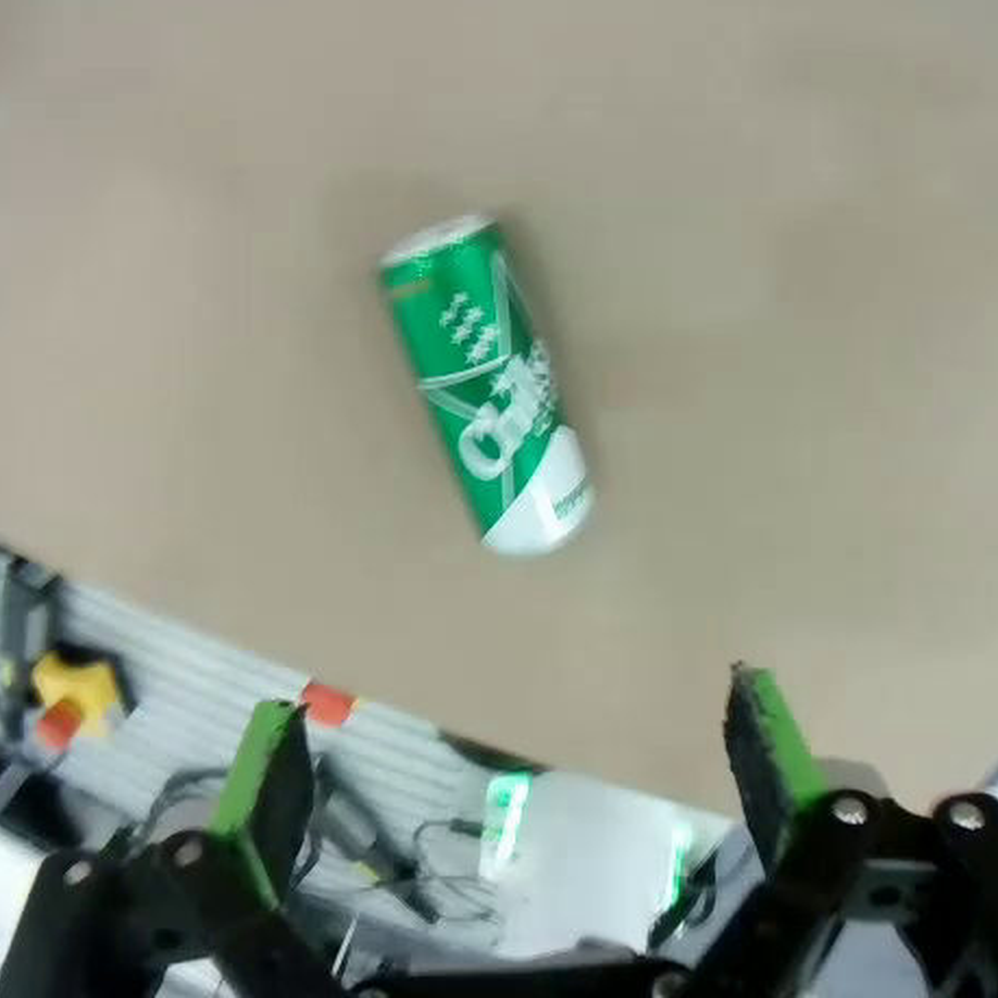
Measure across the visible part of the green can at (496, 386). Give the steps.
Actual size ~ 5.1 cm
Endpoints: (429, 412), (551, 366)
Size in pixels = sqrt((551 - 429)**2 + (412 - 366)**2) = 130 px
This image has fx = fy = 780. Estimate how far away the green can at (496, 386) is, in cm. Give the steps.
Distance from the camera = focal length * actual size / size in pixels = 780 * 5.1 / 130 = 30.6 cm
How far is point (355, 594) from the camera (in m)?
0.404
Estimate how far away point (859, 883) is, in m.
0.087
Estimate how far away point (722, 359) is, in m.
0.314
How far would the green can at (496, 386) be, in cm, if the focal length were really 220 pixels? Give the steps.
Distance from the camera = focal length * actual size / size in pixels = 220 * 5.1 / 130 = 8.6 cm
